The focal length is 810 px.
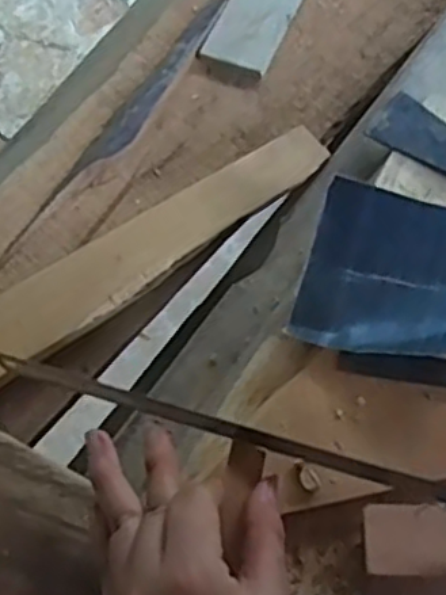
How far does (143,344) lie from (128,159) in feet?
0.580

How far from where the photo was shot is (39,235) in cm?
54.7

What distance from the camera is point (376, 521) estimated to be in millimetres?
398

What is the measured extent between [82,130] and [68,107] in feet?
0.136

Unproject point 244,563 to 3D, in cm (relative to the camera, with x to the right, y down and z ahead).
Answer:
(0.9, 11.2, 34.0)

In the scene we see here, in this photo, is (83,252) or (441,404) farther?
(83,252)

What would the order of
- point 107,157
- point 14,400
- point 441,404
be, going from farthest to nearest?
1. point 107,157
2. point 14,400
3. point 441,404

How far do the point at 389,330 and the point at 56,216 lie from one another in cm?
24.4

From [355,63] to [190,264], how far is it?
0.657ft

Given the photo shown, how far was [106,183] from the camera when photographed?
559 mm

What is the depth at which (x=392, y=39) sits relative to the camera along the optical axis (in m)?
0.594

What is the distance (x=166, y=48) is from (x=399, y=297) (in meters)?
0.279

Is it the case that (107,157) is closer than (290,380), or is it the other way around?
(290,380)

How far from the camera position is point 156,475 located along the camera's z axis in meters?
0.355

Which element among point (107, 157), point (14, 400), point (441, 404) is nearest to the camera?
point (441, 404)

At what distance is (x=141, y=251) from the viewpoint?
0.501 meters

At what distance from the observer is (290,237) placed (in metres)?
0.507

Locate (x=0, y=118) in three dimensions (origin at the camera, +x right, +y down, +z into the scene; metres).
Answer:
(-0.372, -0.300, 1.388)

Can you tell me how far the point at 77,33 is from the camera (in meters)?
1.422

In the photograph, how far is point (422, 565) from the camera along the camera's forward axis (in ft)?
1.232

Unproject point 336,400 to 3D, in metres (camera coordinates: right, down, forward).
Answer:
(0.061, 0.055, 0.432)

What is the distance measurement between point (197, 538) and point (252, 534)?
0.040 metres

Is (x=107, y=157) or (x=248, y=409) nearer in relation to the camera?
(x=248, y=409)
